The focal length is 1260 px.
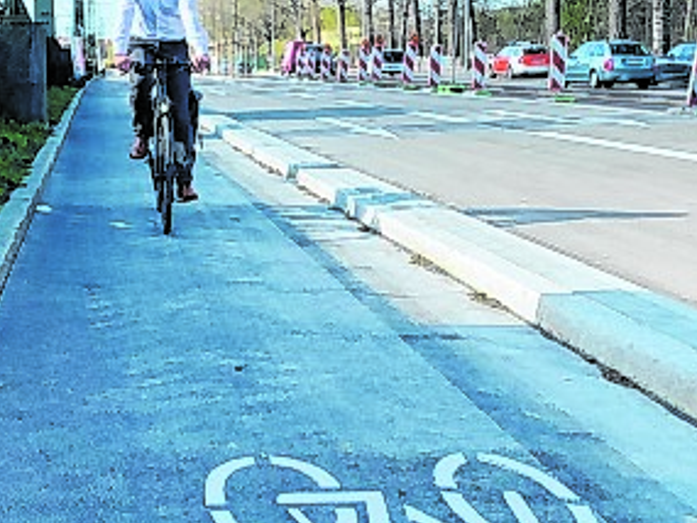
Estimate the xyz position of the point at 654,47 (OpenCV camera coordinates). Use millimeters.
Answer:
(10699, -7540, 45568)

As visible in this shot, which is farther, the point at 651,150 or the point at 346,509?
the point at 651,150

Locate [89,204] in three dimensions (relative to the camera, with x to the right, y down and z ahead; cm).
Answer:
(-230, -51, 1102)

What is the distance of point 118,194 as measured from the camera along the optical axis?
465 inches

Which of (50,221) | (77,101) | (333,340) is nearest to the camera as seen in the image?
(333,340)

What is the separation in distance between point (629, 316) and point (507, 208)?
16.1ft

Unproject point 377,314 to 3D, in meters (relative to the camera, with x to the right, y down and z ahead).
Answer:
(0.14, 0.26, 6.36)

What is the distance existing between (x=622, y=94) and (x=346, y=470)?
32822 millimetres

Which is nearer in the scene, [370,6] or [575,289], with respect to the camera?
[575,289]

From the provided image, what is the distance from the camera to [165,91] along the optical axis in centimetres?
901

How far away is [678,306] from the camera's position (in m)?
5.96

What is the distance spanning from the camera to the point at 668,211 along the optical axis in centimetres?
1005

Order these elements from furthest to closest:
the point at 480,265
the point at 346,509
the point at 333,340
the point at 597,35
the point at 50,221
the point at 597,35, the point at 50,221, the point at 480,265, the point at 333,340, the point at 346,509

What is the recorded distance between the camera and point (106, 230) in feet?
30.5

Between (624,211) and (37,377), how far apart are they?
6.18m

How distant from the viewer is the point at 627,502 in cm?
376

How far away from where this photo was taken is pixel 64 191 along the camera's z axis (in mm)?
12027

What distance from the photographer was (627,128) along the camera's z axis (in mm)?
19614

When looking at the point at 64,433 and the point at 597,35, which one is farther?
the point at 597,35

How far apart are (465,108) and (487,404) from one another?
2306 cm

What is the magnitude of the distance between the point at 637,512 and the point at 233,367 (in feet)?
6.55

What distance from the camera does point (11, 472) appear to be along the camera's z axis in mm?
3928

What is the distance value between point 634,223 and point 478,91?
29835 millimetres
